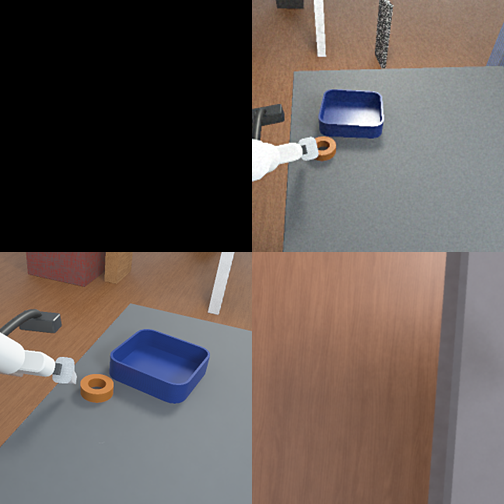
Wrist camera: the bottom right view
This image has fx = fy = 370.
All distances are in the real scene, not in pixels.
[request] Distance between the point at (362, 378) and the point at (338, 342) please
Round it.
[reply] roughly 0.08 metres
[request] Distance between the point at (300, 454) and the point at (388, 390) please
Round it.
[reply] roughly 0.20 metres
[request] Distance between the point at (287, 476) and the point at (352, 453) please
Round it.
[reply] roughly 0.12 metres
